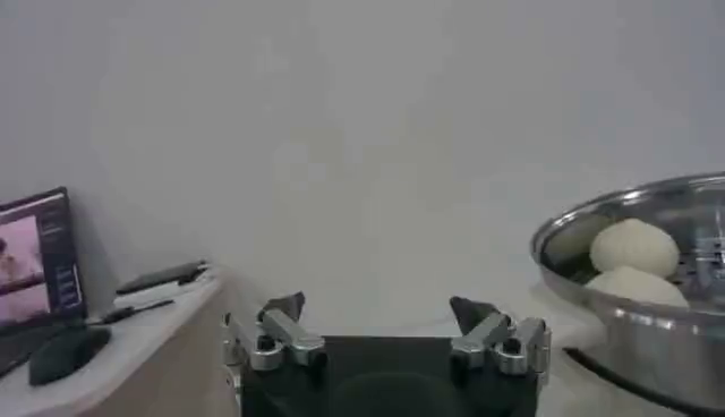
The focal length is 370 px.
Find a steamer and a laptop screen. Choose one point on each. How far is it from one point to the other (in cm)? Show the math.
Steamer: at (668, 349), depth ≈ 23.4 cm
Laptop screen: at (40, 261), depth ≈ 70.4 cm
Difference across the image ≈ 80.2 cm
Depth difference = 70.4 - 23.4 = 47.0 cm
Straight-line distance = √(difference across the image² + depth difference²) = √(80.2² + 47.0²) = 93.0 cm
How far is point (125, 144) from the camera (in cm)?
70.1
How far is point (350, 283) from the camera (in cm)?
72.1
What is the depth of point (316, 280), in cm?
72.5
